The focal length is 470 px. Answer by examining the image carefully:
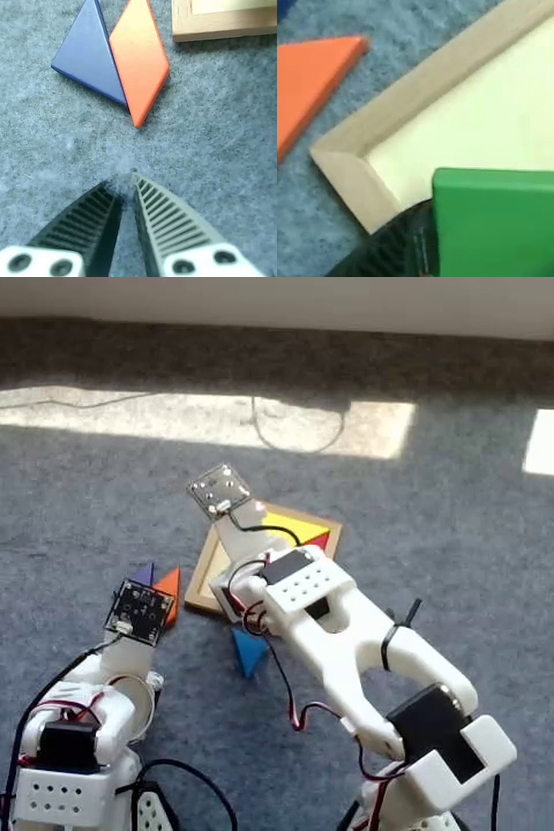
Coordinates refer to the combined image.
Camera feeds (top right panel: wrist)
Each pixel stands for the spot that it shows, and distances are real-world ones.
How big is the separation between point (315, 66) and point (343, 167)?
0.094 feet

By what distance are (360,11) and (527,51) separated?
0.165 ft

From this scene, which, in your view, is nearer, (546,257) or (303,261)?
(546,257)

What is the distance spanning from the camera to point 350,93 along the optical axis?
14.3cm

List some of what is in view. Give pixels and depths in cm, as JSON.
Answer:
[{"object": "green square", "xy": [510, 238], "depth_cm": 11.1}, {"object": "square wooden tray", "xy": [496, 24], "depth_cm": 12.9}]

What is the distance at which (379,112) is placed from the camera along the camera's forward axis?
13.3 centimetres

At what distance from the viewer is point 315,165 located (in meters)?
0.14

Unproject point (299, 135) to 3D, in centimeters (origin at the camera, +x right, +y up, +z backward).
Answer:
(-3.3, 0.1, -14.5)

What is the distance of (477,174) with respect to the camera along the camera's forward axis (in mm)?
111

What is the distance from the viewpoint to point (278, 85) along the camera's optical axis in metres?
0.14

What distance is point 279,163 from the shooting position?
0.15 metres

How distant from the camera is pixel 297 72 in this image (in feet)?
0.44

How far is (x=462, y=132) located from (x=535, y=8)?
1.59 inches

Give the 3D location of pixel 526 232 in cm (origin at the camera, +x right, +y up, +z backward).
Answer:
(2.6, -2.2, -10.9)

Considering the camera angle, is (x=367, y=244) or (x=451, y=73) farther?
(x=451, y=73)

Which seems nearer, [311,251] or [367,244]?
[367,244]

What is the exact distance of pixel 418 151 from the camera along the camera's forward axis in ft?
0.45
